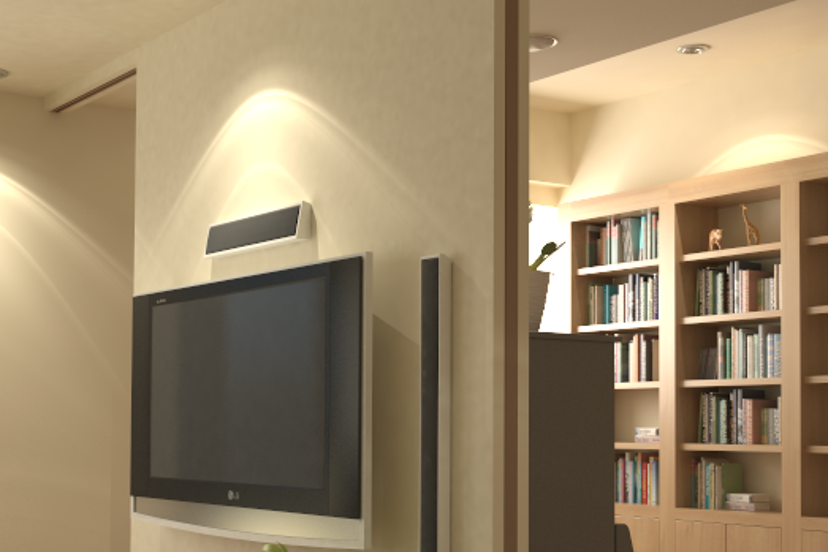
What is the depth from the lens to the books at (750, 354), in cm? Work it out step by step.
Edge pixels: (751, 332), (751, 378)
Physical size parallel to the image plane ≈ 21.3 cm
Size in pixels = 378 - 332 = 46 px
Focal length ≈ 1400 px
Depth = focal length * physical size / size in pixels = 1400 * 21.3 / 46 = 648.3 cm
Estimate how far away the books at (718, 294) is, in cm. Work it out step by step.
Edge pixels: (716, 269), (719, 314)
Physical size parallel to the image plane ≈ 21.5 cm
Size in pixels = sqrt((719 - 716)^2 + (314 - 269)^2) = 45 px
Depth = focal length * physical size / size in pixels = 1400 * 21.5 / 45 = 668.9 cm
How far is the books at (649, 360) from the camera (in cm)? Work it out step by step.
Edge pixels: (649, 334), (651, 381)
Physical size parallel to the image plane ≈ 23.7 cm
Size in pixels = sqrt((651 - 649)^2 + (381 - 334)^2) = 47 px
Depth = focal length * physical size / size in pixels = 1400 * 23.7 / 47 = 706.0 cm
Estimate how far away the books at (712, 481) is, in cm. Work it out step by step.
Edge pixels: (712, 459), (711, 509)
Physical size parallel to the image plane ≈ 23.6 cm
Size in pixels = sqrt((712 - 711)^2 + (509 - 459)^2) = 50 px
Depth = focal length * physical size / size in pixels = 1400 * 23.6 / 50 = 660.8 cm
